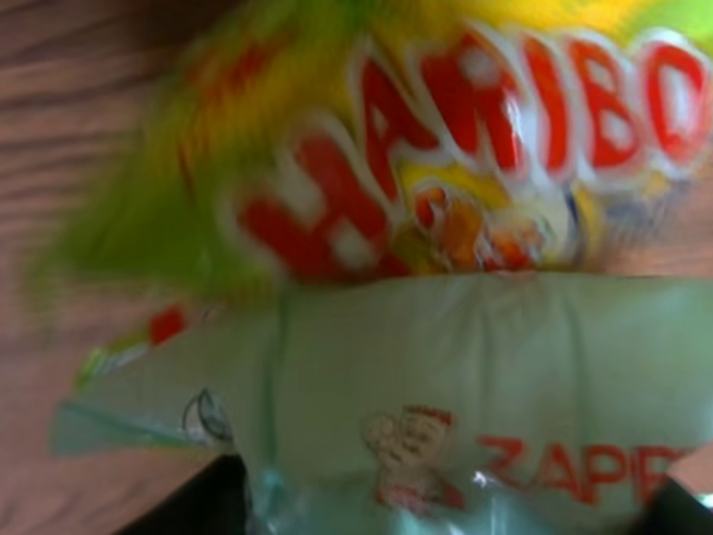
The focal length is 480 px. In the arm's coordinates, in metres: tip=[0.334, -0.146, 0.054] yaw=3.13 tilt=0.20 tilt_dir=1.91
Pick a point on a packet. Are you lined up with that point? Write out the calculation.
Packet: pixel (467, 401)
Where the gripper would land: (411, 250)
Offset right in the image ≈ 0.007 m
Offset up in the image ≈ 0.021 m, ignoring height (the point only appears below the landing spot because of the viewpoint)
Image right, in the arm's axes = (cos(yaw), sin(yaw)) = (cos(3.13), sin(3.13)) = (-1.000, 0.012)
Image up, in the arm's axes = (-sin(yaw), cos(yaw)) = (-0.012, -1.000)
Move = offset right · image right + offset up · image up = 0.007 · (-1.000, 0.012) + 0.021 · (-0.012, -1.000) = (-0.007, -0.021) m
Target = tip + move = (0.334, -0.146) + (-0.007, -0.021) = (0.327, -0.167) m
Distance to move = √((-0.007)² + (-0.021)²) = 0.022 m
Lined up (within 0.02 m)? 0.022 ≥ 0.02, so no
